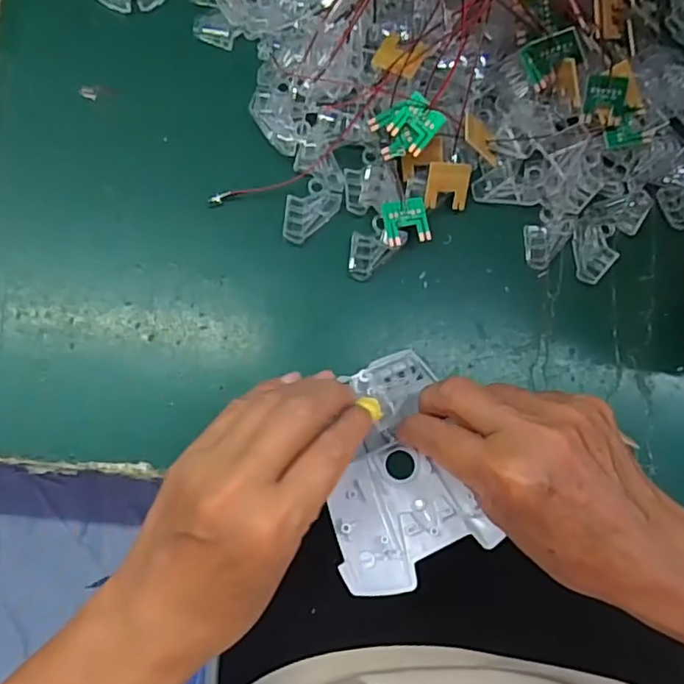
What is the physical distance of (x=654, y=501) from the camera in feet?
0.817

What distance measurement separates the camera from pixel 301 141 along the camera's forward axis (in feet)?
1.082

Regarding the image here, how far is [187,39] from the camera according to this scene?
0.350 metres

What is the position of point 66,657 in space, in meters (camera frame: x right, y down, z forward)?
(-0.111, 0.127, 0.234)

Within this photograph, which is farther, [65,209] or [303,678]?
[303,678]

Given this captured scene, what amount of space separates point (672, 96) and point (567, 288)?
0.441ft

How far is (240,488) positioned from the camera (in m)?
0.221

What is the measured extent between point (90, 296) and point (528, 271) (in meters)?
0.252

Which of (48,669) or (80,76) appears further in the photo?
(80,76)

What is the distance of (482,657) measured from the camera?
1.342 feet

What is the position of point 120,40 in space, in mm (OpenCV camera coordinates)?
(-133, -181, 348)

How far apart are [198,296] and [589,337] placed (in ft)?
0.752

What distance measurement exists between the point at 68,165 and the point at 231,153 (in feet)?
0.303

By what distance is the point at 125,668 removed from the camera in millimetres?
227

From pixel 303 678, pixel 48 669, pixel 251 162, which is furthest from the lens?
pixel 303 678

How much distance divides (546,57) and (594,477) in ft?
0.764

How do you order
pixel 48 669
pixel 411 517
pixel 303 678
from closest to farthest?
1. pixel 48 669
2. pixel 411 517
3. pixel 303 678

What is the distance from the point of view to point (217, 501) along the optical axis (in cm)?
22.0

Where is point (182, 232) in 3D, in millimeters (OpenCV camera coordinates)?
(-91, -63, 332)

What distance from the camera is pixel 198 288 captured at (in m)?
0.328

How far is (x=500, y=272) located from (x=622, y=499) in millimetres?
149

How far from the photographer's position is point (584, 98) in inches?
12.90

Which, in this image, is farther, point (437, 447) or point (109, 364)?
point (109, 364)
